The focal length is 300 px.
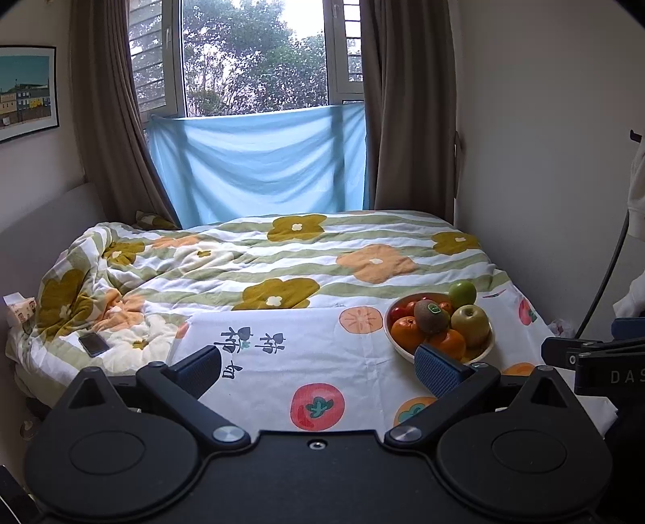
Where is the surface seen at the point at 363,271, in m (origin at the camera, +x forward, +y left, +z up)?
(1.043, -0.161, 0.030)

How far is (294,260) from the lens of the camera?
1145 millimetres

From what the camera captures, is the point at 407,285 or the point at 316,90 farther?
the point at 316,90

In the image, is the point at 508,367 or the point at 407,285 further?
the point at 407,285

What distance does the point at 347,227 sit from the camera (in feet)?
4.430

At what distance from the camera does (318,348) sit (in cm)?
50.0

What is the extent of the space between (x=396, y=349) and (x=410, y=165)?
1368mm

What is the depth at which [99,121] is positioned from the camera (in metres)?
1.214

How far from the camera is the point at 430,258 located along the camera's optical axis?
110.4cm

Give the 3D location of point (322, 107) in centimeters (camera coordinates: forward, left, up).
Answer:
(149.9, -3.1, 97.7)

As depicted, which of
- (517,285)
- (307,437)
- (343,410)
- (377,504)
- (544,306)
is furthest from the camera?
(517,285)

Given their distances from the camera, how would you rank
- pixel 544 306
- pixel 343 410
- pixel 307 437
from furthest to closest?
1. pixel 544 306
2. pixel 343 410
3. pixel 307 437

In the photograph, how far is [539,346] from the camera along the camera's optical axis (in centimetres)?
41.9

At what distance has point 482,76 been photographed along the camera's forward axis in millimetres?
1010

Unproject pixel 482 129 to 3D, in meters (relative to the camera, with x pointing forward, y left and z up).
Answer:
(1.145, -0.790, 0.715)

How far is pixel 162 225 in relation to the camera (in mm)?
1630

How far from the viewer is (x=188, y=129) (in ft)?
4.871

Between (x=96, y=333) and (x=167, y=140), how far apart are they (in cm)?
123.5

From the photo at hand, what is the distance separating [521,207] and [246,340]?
1151mm

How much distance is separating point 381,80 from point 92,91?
1631mm

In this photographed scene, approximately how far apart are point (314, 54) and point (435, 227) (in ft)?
3.868

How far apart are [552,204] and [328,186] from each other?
1.249 meters

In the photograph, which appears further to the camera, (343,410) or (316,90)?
(316,90)
